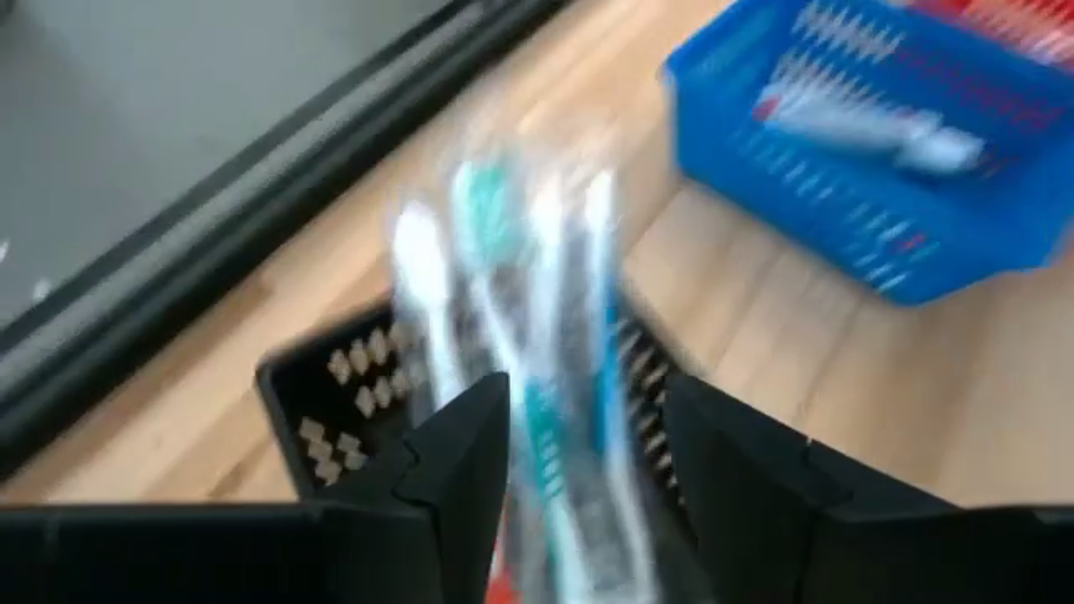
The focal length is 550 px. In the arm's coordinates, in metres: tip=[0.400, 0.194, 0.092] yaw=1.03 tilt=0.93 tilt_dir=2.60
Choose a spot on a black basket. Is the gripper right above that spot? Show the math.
Black basket: pixel (338, 385)
Going straight down, the gripper lands at: (580, 474)
Gap right in the image ≈ -0.073 m
Gap up in the image ≈ 0.028 m
Image right, in the arm's axes = (cos(yaw), sin(yaw)) = (cos(1.03), sin(1.03)) = (0.515, 0.857)
Image up, in the arm's axes = (-sin(yaw), cos(yaw)) = (-0.857, 0.515)
Move = gap right · image right + gap up · image up = -0.073 · (0.515, 0.857) + 0.028 · (-0.857, 0.515) = (-0.062, -0.048) m
New position = tip + move = (0.400, 0.194) + (-0.062, -0.048) = (0.338, 0.146) m
Length of the move = √((-0.062)² + (-0.048)²) = 0.078 m
Lined up (within 0.02 m)? 0.078 ≥ 0.02, so no
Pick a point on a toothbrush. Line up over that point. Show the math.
Toothbrush: pixel (420, 252)
Going straight down, the gripper lands at: (580, 474)
Gap right in the image ≈ -0.045 m
Gap up in the image ≈ 0.055 m
Image right, in the arm's axes = (cos(yaw), sin(yaw)) = (cos(1.03), sin(1.03)) = (0.515, 0.857)
Image up, in the arm's axes = (-sin(yaw), cos(yaw)) = (-0.857, 0.515)
Move = gap right · image right + gap up · image up = -0.045 · (0.515, 0.857) + 0.055 · (-0.857, 0.515) = (-0.070, -0.010) m
New position = tip + move = (0.400, 0.194) + (-0.070, -0.010) = (0.330, 0.184) m
Length of the move = √((-0.070)² + (-0.010)²) = 0.071 m
Lined up before moving (within 0.02 m)? 0.071 ≥ 0.02, so no
